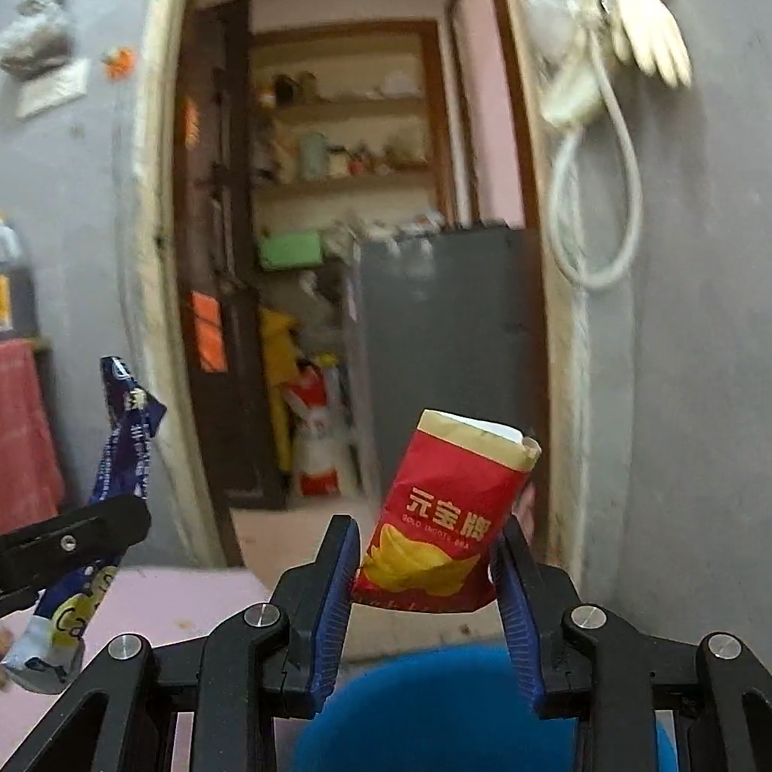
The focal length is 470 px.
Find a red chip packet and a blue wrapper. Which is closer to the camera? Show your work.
Red chip packet: pixel (444, 531), depth ≈ 9.1 cm
Blue wrapper: pixel (119, 455), depth ≈ 14.5 cm
Compare the depths: 9.1 < 14.5
Closer: red chip packet
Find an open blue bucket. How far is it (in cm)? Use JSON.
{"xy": [422, 751], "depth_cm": 36.5}
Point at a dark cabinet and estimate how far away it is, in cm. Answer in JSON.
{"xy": [444, 326], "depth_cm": 112.6}
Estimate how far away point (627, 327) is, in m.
0.78
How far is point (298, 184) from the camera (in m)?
1.80
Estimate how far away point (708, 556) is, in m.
0.60
